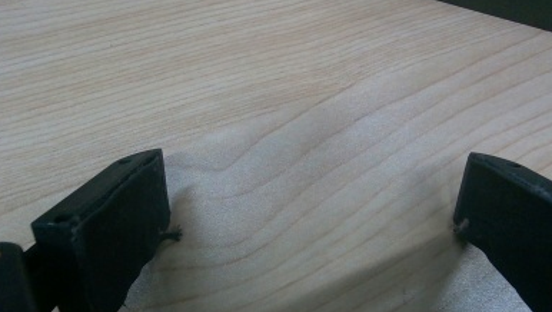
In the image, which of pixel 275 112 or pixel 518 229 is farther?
pixel 275 112

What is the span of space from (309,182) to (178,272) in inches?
1.92

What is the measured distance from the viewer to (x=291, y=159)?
106 mm

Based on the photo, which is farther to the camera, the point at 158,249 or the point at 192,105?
the point at 192,105

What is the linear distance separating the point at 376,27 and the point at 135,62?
10.1 centimetres

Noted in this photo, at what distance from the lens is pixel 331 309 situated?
8.8 centimetres

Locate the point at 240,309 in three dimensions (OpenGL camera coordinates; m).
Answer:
(-0.010, -0.044, -0.088)

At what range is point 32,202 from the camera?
3.98 inches

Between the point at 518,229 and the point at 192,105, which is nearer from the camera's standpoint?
the point at 518,229

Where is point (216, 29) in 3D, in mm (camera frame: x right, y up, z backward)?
(-25, 53, -131)

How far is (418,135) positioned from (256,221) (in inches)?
2.54

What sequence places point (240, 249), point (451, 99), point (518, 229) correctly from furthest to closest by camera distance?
point (451, 99) > point (240, 249) > point (518, 229)

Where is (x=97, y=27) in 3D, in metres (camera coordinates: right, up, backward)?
(-0.075, 0.054, -0.131)

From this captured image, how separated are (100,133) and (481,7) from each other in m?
0.163

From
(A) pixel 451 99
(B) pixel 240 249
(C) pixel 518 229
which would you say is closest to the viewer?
(C) pixel 518 229

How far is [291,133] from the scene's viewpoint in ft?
0.362

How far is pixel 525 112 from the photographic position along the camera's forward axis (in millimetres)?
113

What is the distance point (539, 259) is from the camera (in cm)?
6.1

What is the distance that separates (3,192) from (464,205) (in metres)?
0.142

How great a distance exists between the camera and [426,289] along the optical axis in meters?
0.089

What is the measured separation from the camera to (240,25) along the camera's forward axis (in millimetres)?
132

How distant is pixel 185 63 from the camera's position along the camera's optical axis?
0.123 meters

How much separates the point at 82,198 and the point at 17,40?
0.354 feet
